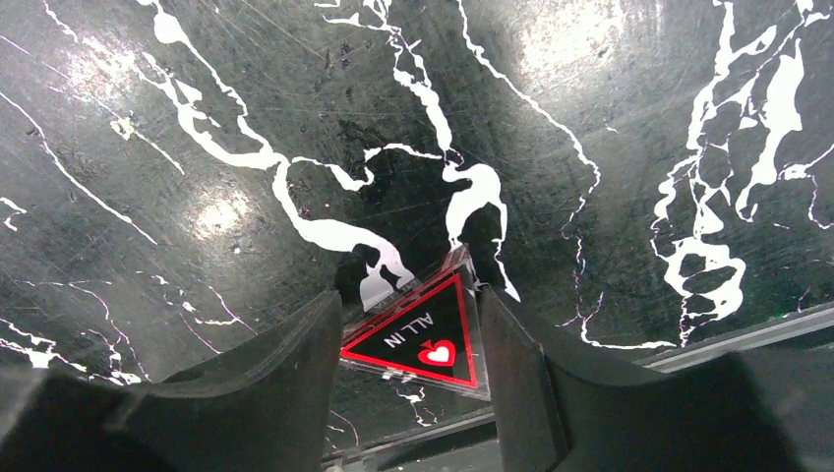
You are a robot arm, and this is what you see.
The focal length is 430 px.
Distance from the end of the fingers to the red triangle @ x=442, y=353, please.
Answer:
Around 2.8cm to the red triangle @ x=442, y=353.
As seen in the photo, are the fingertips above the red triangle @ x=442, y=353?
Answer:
Yes.
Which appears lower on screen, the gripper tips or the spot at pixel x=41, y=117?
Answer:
The gripper tips are lower in the shot.
